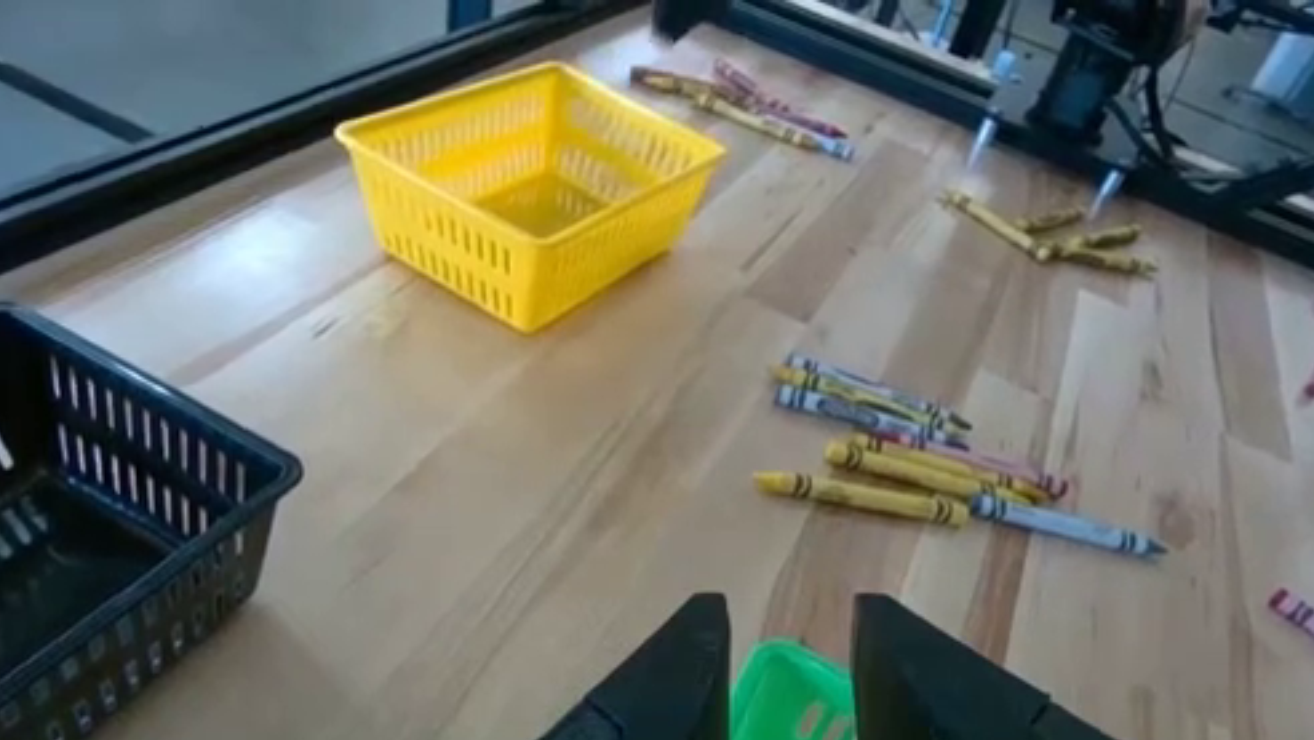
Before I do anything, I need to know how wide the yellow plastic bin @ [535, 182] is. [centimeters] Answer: About 14 centimeters
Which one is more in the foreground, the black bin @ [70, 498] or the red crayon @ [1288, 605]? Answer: The black bin
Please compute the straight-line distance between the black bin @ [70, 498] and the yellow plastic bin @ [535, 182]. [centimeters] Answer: About 28 centimeters
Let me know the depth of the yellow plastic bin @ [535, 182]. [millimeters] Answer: About 468 millimeters
